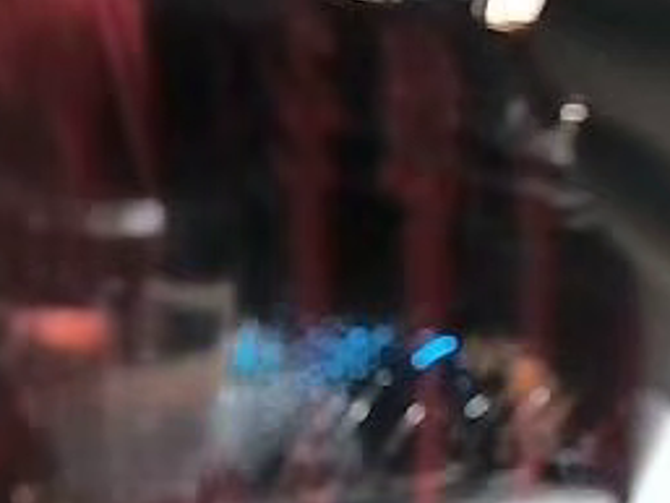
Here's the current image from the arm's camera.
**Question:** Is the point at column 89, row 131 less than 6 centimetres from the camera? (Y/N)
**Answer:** N

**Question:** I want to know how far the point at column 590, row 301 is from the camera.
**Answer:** I'd estimate 8.9 centimetres.

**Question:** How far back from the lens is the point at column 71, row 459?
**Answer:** Around 8.6 centimetres.

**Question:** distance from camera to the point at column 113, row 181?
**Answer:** That's 8.9 centimetres.

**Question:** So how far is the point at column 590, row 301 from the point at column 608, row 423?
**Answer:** The distance is about 1.4 centimetres.

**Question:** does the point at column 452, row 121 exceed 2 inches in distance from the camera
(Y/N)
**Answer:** Y

